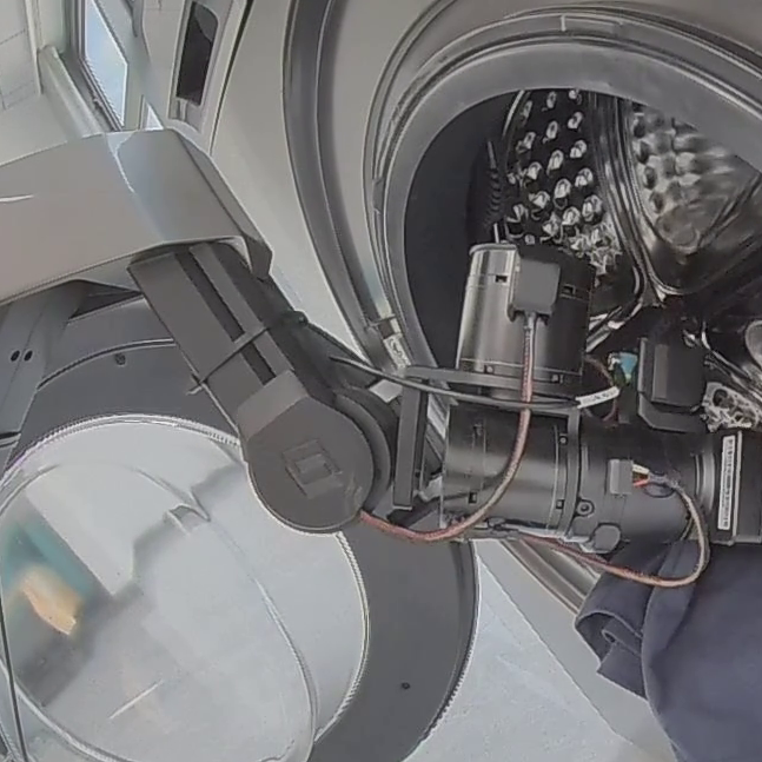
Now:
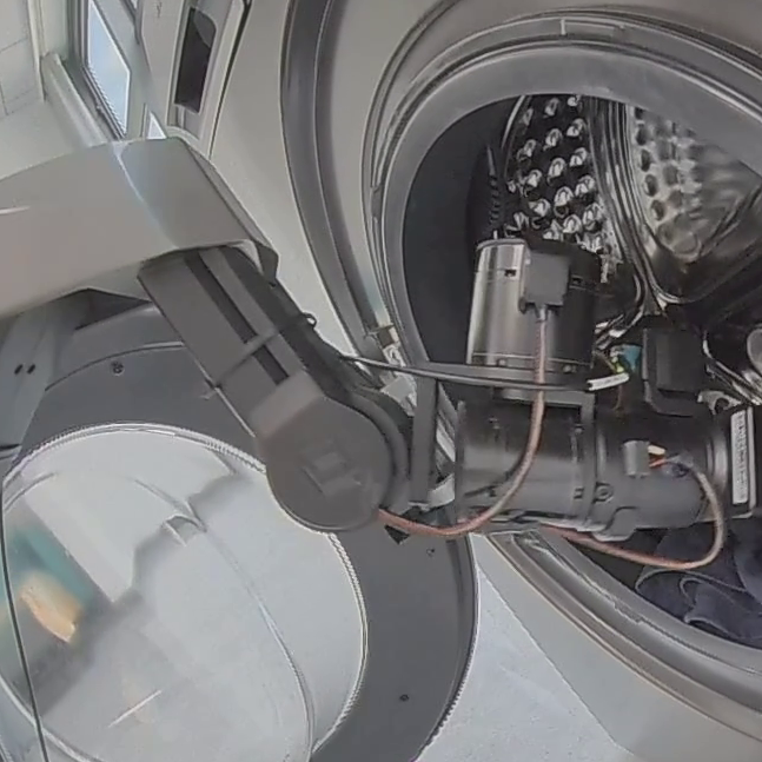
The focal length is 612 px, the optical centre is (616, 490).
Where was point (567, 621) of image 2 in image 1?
[566, 610]
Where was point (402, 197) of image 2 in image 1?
[403, 189]
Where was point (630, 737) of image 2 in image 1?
[629, 728]
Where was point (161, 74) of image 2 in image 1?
[162, 68]
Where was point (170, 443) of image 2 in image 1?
[171, 433]
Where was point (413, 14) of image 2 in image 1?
[415, 9]
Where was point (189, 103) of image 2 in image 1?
[190, 96]
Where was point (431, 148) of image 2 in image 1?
[433, 142]
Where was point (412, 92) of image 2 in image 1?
[414, 87]
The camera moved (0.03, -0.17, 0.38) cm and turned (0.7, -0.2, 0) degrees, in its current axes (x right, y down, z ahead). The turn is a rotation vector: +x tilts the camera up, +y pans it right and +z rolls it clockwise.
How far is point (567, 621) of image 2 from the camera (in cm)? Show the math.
In image 1: (566, 610)
Lens distortion: small
With the camera's turn undone = (566, 610) rotated by (-0.7, 0.2, 0) degrees = (568, 618)
Disparity in y = 618 - 621 = -3 px, too small to triangulate
Depth by eye ≈ 47.4 cm
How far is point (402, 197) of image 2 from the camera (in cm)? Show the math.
In image 1: (403, 189)
Lens distortion: too large to triangulate
Depth by eye ≈ 24.4 cm
